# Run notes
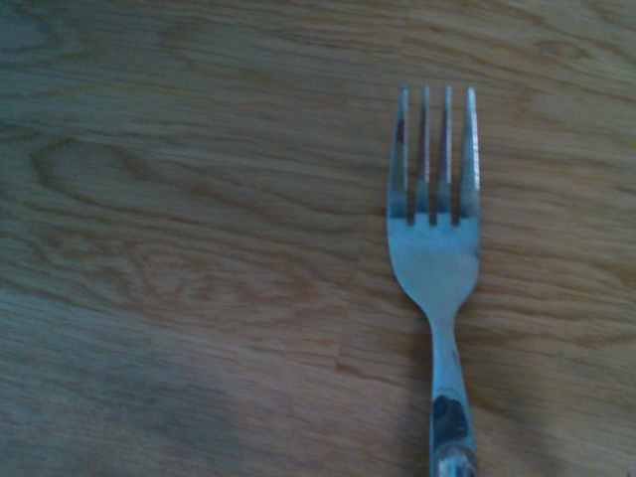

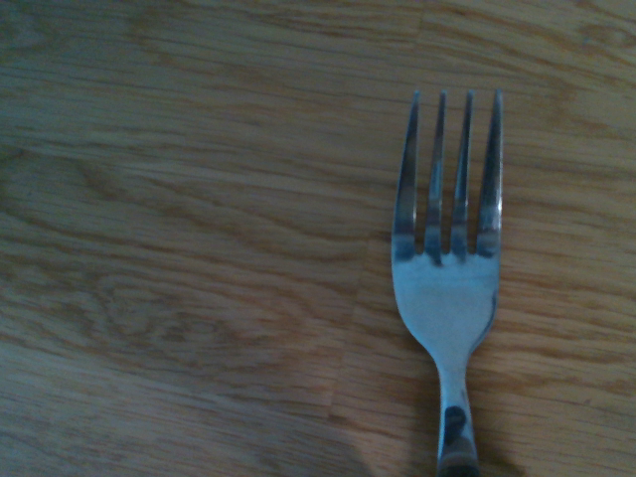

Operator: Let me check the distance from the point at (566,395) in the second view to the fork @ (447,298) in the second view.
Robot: ~38 mm
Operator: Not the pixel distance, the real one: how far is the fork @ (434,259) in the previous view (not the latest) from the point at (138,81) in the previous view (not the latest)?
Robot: ~113 mm
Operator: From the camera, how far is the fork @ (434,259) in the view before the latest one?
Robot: ~176 mm
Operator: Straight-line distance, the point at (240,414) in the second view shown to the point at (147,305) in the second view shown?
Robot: ~37 mm
